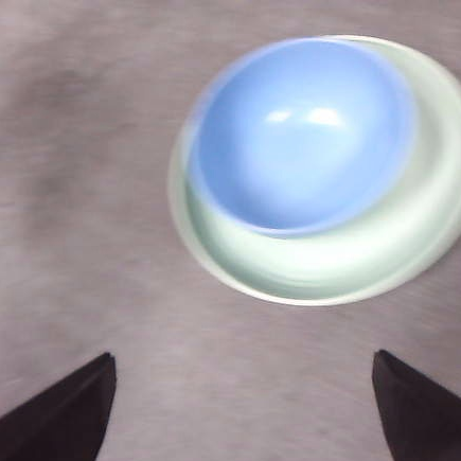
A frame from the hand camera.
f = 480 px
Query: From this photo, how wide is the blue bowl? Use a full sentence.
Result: The blue bowl is approximately 13.8 centimetres in width.
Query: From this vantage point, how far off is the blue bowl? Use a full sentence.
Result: From the lens, the blue bowl is about 36.2 centimetres away.
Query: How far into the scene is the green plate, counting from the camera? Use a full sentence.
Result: The green plate appears at a camera distance of 30.9 centimetres.
